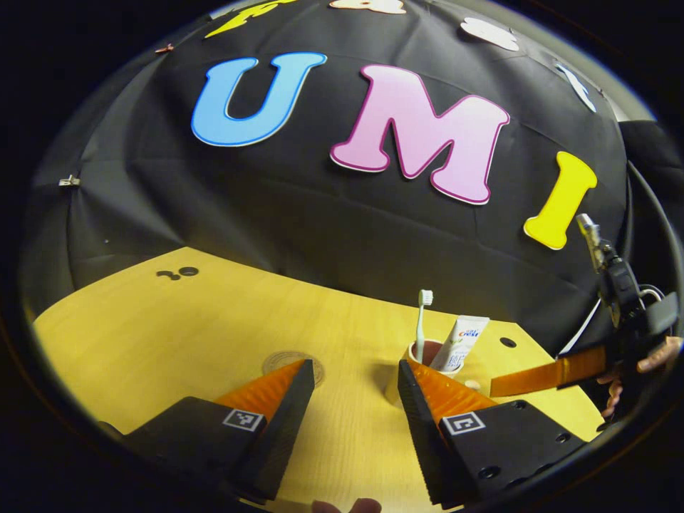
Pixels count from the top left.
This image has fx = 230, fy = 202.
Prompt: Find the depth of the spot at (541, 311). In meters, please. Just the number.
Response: 0.535

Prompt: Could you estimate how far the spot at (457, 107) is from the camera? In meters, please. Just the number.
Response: 0.354

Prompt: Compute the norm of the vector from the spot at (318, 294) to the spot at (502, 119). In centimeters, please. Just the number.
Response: 68.7

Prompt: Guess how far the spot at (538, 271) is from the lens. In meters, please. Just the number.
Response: 0.483

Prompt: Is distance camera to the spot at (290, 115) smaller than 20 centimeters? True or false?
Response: false

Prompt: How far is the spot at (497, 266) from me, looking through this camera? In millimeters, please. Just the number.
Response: 496

